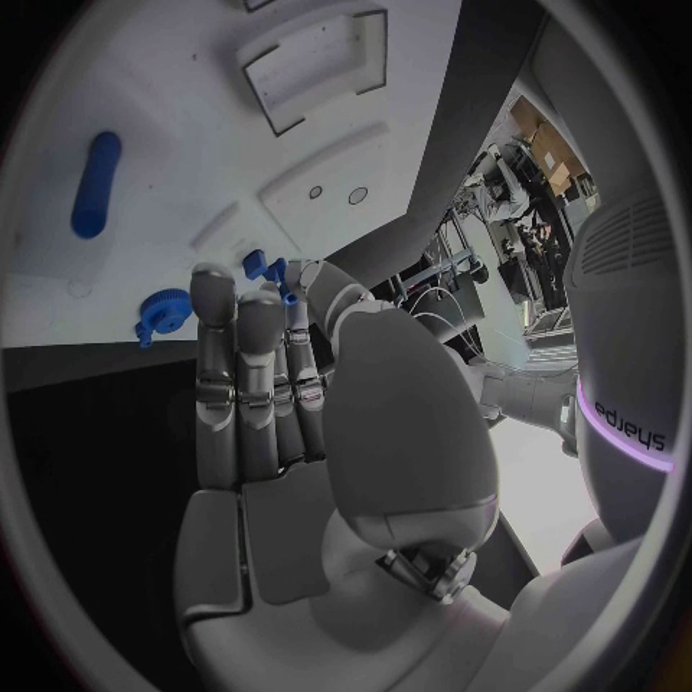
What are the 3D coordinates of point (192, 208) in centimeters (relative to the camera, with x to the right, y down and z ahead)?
(-10.3, -7.6, 9.8)

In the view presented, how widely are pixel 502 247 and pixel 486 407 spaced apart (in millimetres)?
2930

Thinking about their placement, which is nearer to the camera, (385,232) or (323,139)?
(323,139)

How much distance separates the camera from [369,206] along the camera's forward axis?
0.692 ft

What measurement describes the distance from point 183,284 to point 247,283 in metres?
0.08

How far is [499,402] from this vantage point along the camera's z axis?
1.290ft

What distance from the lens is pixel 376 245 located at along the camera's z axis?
344 mm

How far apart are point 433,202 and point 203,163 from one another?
0.32 m

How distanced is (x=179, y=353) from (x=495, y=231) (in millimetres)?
3404

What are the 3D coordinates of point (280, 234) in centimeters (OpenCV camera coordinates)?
(-6.3, -9.1, 18.1)

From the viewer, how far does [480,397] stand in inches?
16.40

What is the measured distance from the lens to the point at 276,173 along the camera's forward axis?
0.12m

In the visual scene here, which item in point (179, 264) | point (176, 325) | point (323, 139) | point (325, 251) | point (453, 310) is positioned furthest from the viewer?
point (453, 310)

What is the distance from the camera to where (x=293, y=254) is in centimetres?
22.8

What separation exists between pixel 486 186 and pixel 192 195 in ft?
9.49

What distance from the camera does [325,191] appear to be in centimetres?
15.3

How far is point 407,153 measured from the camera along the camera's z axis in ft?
0.49

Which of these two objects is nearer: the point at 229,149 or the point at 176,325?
the point at 229,149

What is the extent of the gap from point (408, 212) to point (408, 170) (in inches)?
4.03

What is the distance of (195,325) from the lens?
241 millimetres

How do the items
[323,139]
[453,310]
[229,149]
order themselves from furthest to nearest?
[453,310], [323,139], [229,149]

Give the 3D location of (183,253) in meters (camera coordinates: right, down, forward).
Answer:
(-0.132, -0.062, 0.124)

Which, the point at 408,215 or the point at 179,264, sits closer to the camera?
the point at 179,264
